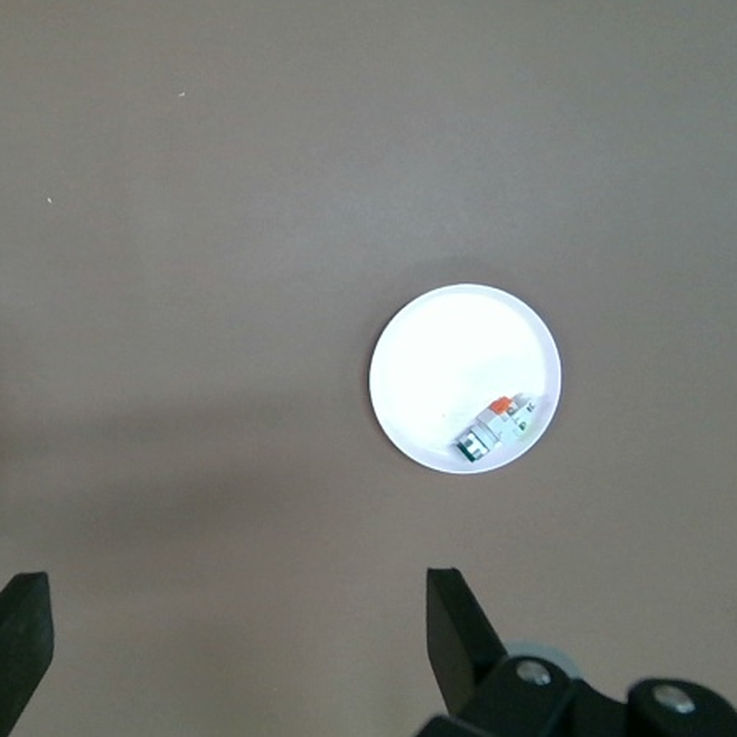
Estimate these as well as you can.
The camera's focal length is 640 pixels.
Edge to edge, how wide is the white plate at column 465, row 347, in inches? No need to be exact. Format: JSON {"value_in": 7}
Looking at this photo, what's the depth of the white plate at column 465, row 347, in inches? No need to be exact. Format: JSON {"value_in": 25}
